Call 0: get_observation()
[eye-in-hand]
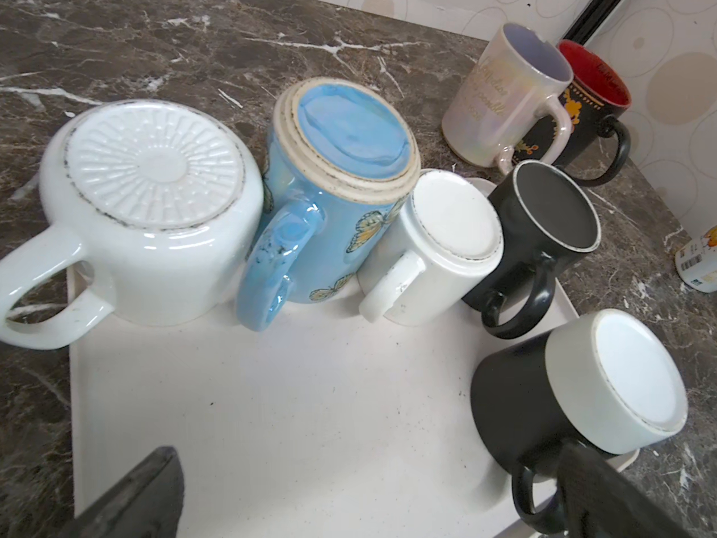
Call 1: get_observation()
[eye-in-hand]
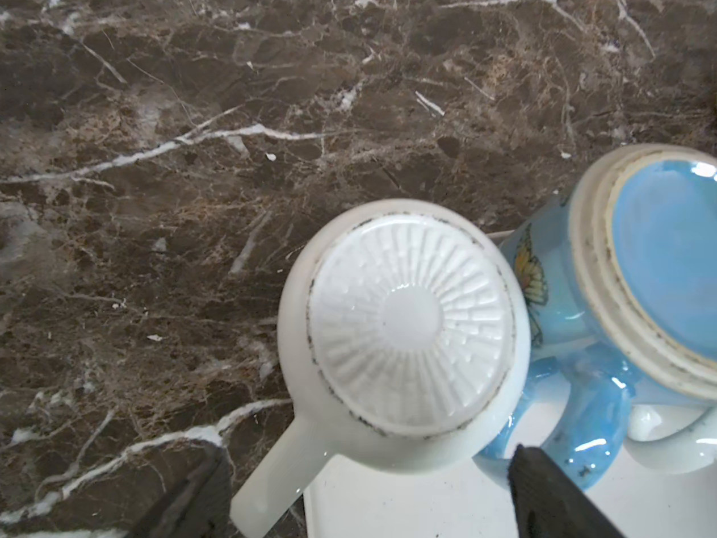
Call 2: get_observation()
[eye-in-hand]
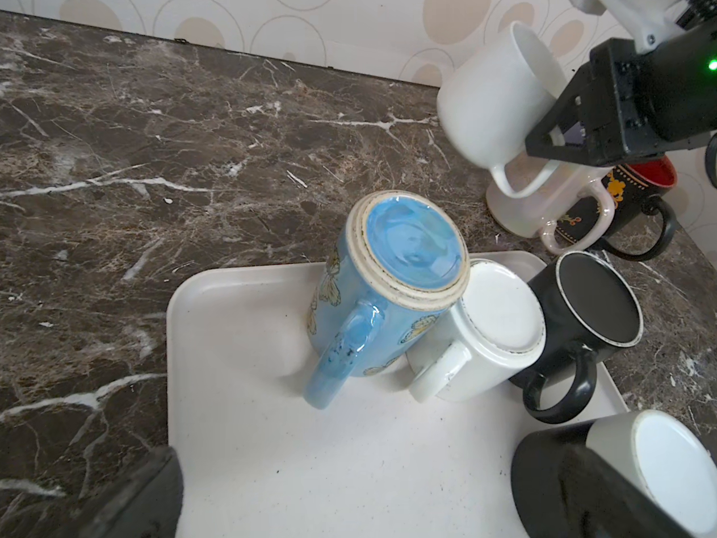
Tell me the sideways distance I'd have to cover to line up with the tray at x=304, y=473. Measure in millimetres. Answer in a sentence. Relative to the jaws, the side-to-side position of the tray at x=304, y=473 is 42 millimeters to the left.
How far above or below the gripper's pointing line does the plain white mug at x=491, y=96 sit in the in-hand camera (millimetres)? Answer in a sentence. To bring the jaws onto the plain white mug at x=491, y=96 vertically in the wrist view, the gripper should travel 57 millimeters up.
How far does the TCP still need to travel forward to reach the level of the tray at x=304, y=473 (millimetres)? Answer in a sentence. Along the gripper's pointing direction, the tray at x=304, y=473 lies ahead of the fingertips by 101 millimeters.
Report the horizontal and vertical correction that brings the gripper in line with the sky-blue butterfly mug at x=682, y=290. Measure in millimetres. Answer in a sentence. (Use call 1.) Lining the jaws up with the sky-blue butterfly mug at x=682, y=290 requires a translation of 96 millimeters to the right and 26 millimeters up.
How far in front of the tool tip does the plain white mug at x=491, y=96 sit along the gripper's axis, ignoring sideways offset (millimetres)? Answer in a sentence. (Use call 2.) Depth-wise, along the approach, the plain white mug at x=491, y=96 lies in front of the fingers by 270 millimeters.
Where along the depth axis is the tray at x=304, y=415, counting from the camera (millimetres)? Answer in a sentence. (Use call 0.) The distance between the lens and the tray at x=304, y=415 is 230 millimeters.
